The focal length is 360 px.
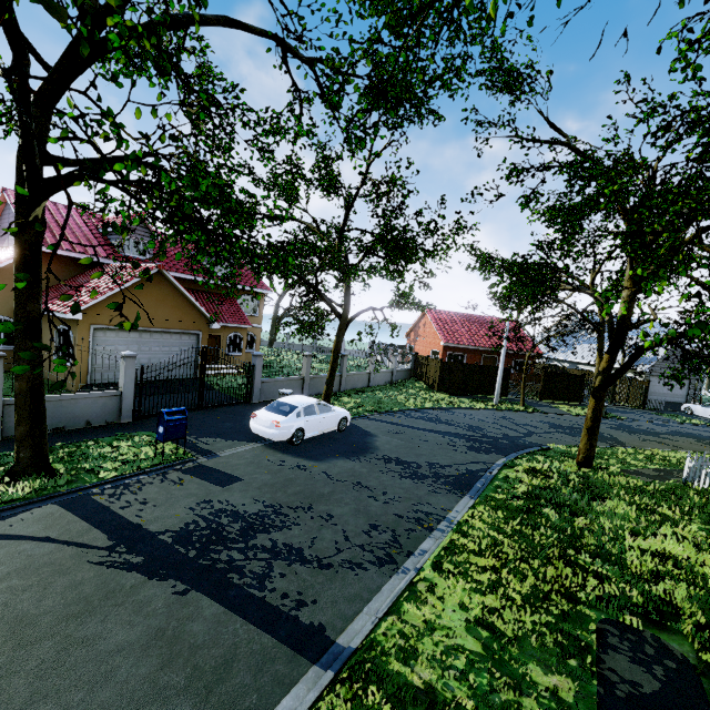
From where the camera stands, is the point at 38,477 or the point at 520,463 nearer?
the point at 38,477

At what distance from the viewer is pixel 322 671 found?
456 centimetres

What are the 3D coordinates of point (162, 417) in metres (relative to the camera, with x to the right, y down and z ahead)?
(-5.37, 1.75, 9.91)

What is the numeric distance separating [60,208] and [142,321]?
11.7 metres

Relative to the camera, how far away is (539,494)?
10.3 meters

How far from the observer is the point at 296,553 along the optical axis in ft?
22.3

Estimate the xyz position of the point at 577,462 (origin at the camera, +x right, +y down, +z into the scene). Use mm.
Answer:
(8503, 4092, 13570)

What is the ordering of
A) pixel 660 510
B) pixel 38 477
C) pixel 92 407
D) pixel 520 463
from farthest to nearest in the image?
pixel 520 463 > pixel 92 407 > pixel 660 510 > pixel 38 477

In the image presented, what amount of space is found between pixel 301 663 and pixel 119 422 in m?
11.1

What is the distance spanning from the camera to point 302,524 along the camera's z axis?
25.5 feet

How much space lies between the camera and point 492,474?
11953 millimetres

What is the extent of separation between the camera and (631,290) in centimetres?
1215

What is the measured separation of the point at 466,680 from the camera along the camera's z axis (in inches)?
179

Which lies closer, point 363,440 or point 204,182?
point 204,182

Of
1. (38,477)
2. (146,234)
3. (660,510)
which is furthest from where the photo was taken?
(146,234)

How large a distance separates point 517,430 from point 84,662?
1849cm

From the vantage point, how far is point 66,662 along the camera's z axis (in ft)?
14.0

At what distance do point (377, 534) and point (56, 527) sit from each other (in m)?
6.27

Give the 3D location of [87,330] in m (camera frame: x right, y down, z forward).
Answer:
(-11.31, -1.05, 14.98)

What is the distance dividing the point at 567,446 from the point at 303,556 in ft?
48.0

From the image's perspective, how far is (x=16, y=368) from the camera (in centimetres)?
333

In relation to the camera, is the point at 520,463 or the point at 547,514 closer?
the point at 547,514

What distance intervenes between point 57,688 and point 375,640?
12.5 feet
